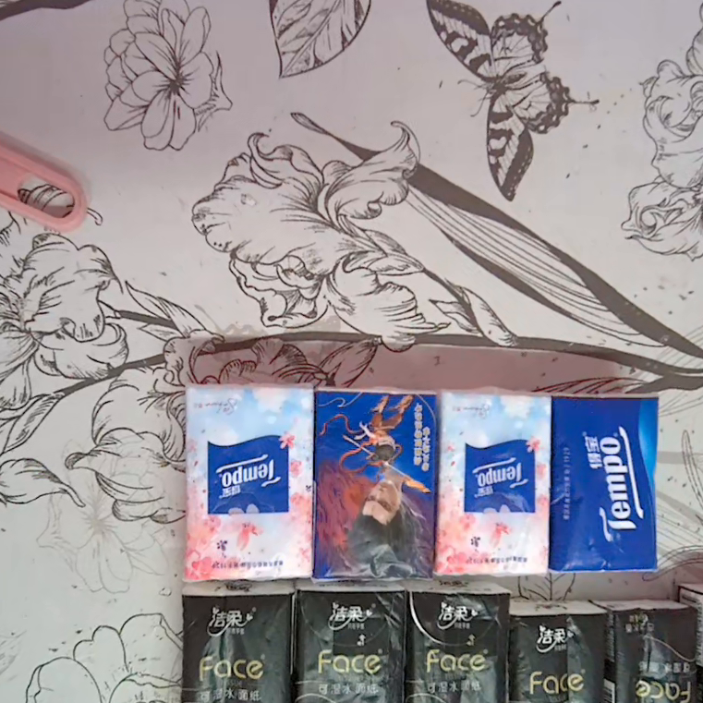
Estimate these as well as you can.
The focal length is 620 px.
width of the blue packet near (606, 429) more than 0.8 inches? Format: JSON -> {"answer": true}
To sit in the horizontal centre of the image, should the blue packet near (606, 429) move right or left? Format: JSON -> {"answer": "left"}
